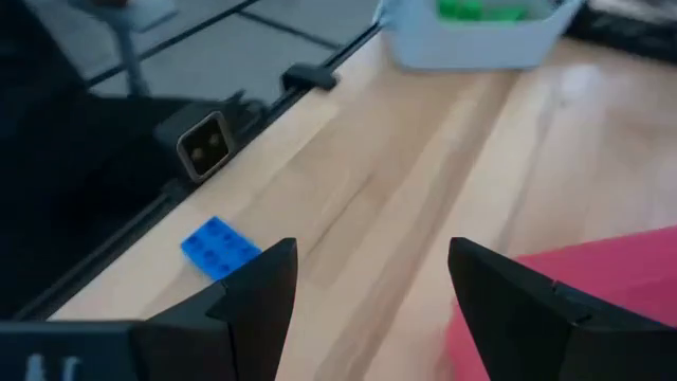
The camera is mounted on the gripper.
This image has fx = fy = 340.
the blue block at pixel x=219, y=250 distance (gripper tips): 0.157 m.
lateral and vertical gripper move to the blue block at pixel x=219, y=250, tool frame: Left 0.093 m, then down 0.063 m.
